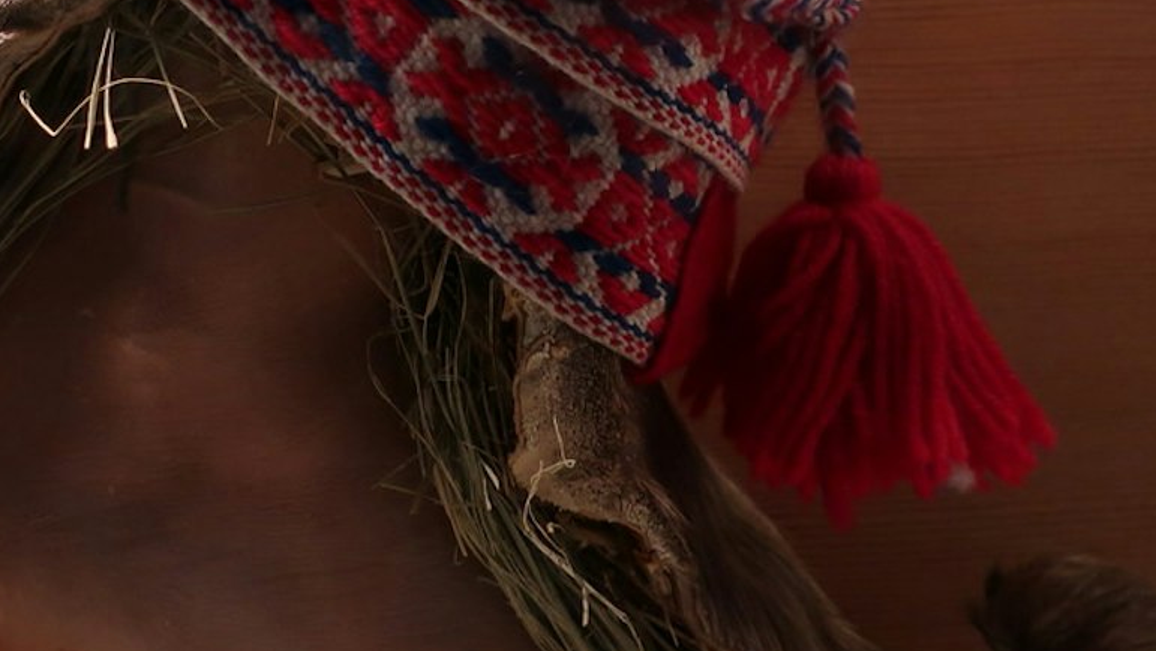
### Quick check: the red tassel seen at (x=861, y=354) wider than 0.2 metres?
No.

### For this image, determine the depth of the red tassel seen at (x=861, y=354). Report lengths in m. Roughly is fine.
Approximately 0.55 metres.

